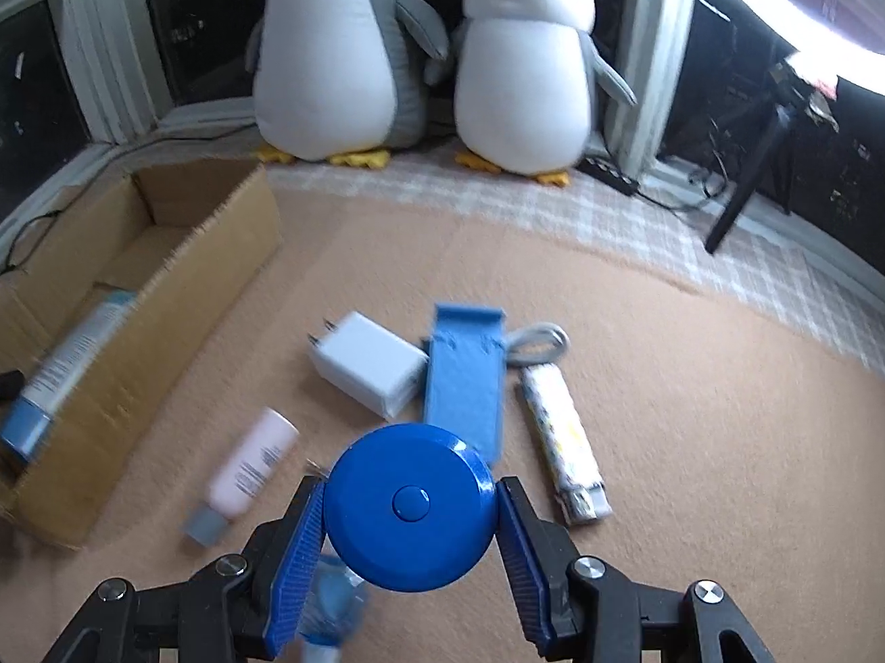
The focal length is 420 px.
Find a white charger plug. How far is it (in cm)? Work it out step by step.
Position in the image: (364, 359)
Endpoints: (327, 334), (415, 393)
Span in pixels = sqrt((415 - 327)**2 + (393 - 334)**2) = 106 px
Physical span ~ 5.3 cm
Distance from the camera = focal length * physical span / span in pixels = 420 * 5.3 / 106 = 21.0 cm
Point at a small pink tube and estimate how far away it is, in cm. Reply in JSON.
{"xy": [236, 484], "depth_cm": 17.0}
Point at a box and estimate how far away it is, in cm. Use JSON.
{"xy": [101, 249], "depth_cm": 26.9}
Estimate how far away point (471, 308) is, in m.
0.205
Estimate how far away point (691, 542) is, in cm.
16.0
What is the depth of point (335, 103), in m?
0.295
